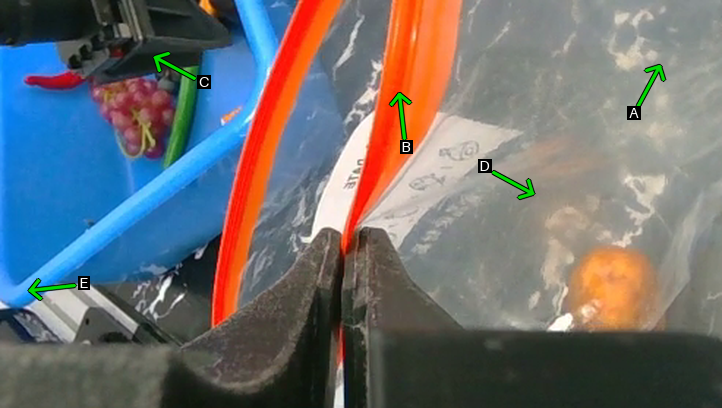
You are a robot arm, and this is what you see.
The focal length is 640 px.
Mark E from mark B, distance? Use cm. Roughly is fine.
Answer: 44cm.
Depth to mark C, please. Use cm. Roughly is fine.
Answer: 46cm.
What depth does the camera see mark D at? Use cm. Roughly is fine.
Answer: 40cm.
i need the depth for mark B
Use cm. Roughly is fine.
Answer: 12cm.
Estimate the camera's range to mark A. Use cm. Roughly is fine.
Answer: 37cm.
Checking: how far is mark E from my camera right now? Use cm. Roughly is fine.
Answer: 47cm.
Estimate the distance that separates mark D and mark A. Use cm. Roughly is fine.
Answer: 11cm.
